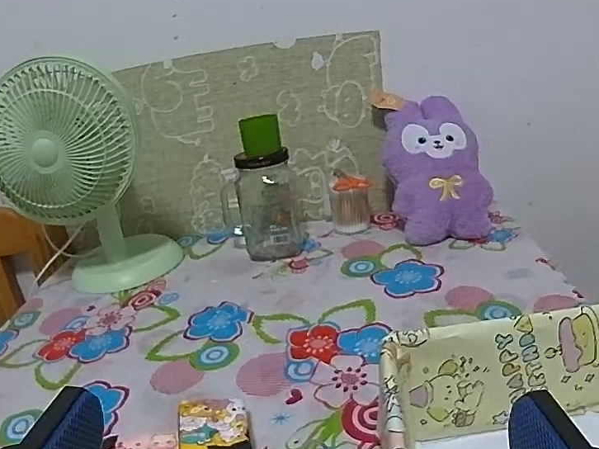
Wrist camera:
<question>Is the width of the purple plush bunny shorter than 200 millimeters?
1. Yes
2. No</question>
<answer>1.</answer>
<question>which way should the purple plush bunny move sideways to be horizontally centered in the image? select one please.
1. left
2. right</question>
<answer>1.</answer>
